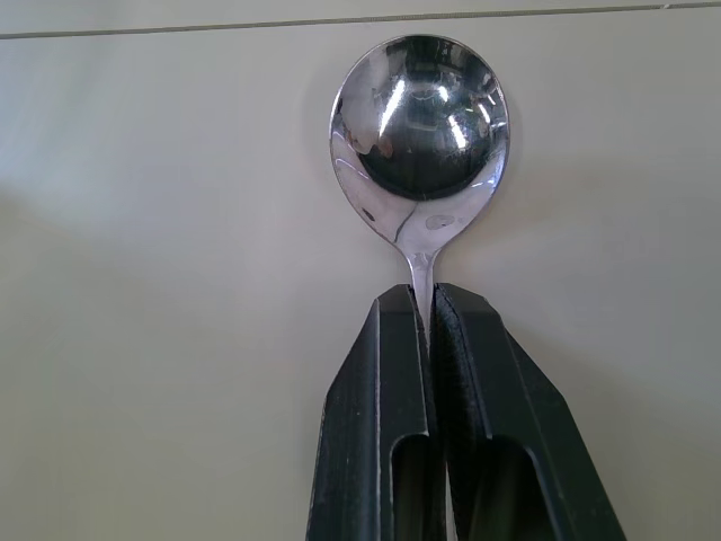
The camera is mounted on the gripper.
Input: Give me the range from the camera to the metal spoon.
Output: 10.4 centimetres.
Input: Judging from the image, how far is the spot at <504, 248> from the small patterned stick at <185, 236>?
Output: Not found.
